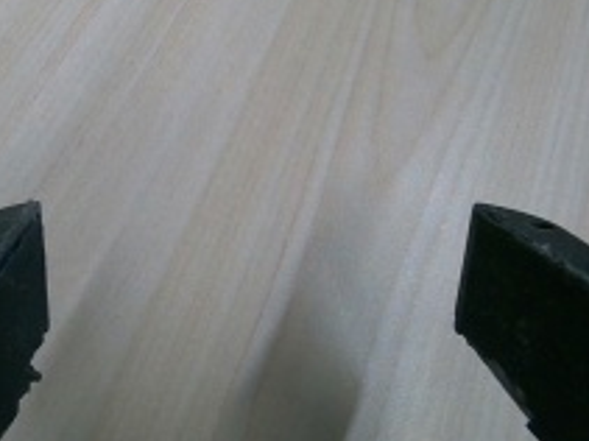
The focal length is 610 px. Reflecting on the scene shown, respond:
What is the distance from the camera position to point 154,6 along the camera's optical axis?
14.7cm

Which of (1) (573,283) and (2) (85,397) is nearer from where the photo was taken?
(1) (573,283)

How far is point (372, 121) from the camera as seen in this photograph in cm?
15.3

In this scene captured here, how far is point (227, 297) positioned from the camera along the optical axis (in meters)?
0.128

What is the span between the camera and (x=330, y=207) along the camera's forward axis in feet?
0.466

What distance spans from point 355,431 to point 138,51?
0.098m

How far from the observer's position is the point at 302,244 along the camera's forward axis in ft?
0.449

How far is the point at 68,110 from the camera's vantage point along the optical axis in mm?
131

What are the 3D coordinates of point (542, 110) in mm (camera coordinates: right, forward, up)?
(64, 169, 29)

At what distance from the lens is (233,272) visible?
130 mm

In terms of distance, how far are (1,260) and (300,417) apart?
0.072 meters

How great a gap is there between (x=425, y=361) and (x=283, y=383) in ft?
0.105

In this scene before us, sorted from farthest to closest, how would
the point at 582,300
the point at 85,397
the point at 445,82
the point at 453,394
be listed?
1. the point at 445,82
2. the point at 453,394
3. the point at 85,397
4. the point at 582,300

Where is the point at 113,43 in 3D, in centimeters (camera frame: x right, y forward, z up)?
(-4.4, 14.0, 4.3)

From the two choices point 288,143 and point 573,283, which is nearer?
point 573,283

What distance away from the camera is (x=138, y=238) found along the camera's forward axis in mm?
126

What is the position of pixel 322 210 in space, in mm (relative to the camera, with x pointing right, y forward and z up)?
(6, 141, 2)

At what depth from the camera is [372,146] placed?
151 millimetres

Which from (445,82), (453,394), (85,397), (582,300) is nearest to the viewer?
(582,300)

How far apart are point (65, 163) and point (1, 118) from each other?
0.059 ft

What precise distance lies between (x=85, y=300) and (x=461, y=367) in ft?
0.268

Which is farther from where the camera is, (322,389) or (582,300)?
(322,389)

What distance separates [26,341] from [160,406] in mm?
41
